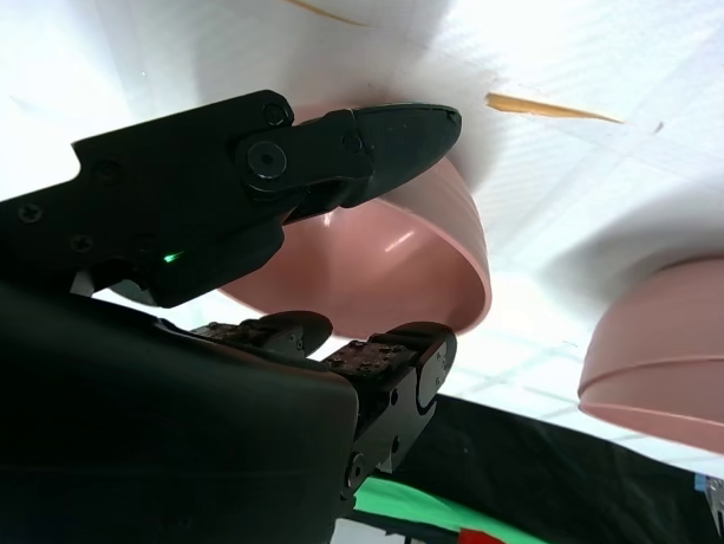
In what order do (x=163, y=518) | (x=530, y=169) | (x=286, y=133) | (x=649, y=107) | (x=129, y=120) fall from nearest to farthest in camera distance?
1. (x=163, y=518)
2. (x=286, y=133)
3. (x=649, y=107)
4. (x=530, y=169)
5. (x=129, y=120)

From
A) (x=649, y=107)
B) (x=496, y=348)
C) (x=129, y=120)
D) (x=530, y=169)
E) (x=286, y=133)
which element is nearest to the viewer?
(x=286, y=133)

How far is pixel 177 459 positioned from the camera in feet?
0.203

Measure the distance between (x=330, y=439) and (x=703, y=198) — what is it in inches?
7.67

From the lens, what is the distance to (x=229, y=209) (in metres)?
0.083

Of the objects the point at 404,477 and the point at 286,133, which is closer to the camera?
the point at 286,133

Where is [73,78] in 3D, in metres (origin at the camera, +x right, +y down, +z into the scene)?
(-0.129, -0.087, 0.209)

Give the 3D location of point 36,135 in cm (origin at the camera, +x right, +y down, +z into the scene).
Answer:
(-17.8, -7.5, 25.4)

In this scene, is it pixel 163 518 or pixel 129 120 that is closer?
pixel 163 518

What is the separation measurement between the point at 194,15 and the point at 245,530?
169mm

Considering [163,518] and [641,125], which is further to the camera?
[641,125]

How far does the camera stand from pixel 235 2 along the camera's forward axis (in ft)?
0.524

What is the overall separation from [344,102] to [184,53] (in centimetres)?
6.5

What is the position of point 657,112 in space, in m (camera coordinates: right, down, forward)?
(0.105, -0.056, 0.162)

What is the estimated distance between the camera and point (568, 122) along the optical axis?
0.174m

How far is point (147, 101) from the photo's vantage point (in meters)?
0.212

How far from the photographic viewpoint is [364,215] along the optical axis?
0.222 metres

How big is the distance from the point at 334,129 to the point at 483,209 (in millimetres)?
151

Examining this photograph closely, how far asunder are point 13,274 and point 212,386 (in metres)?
0.033

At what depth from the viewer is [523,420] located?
876 millimetres

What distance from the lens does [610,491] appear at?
82.3 centimetres

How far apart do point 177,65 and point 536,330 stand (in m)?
0.282

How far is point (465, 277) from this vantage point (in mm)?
191
